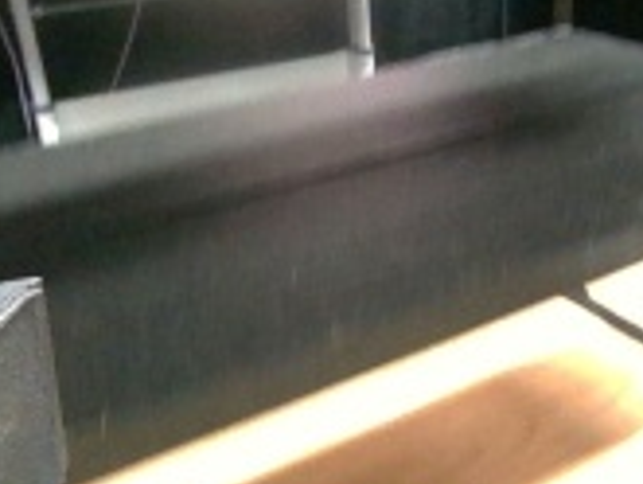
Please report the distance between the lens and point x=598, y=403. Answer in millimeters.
360 millimeters
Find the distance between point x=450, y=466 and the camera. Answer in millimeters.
337 millimeters
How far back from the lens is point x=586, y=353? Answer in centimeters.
39.4 centimeters
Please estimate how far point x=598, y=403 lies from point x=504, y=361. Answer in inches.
2.0 inches
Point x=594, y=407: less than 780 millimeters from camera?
yes
